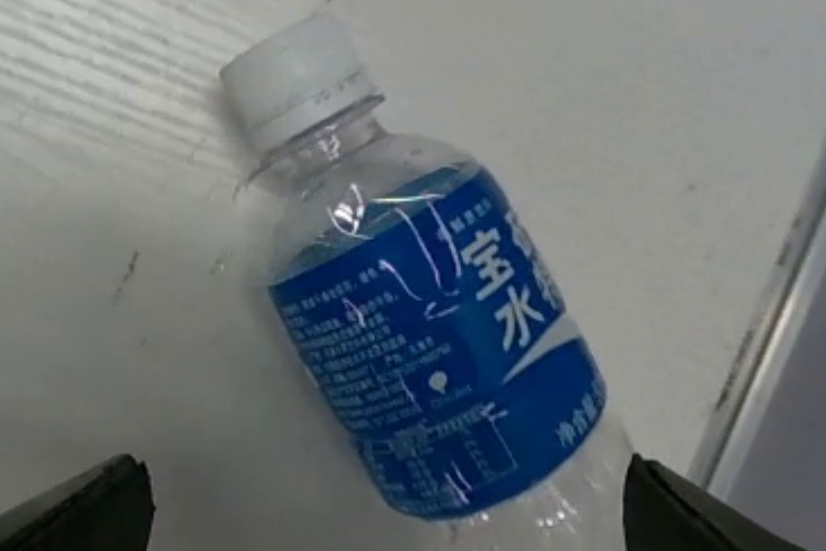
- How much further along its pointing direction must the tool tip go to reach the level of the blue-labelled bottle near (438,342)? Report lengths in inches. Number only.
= 1.9
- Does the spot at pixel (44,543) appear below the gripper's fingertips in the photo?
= yes
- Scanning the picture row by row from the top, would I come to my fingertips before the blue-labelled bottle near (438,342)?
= no
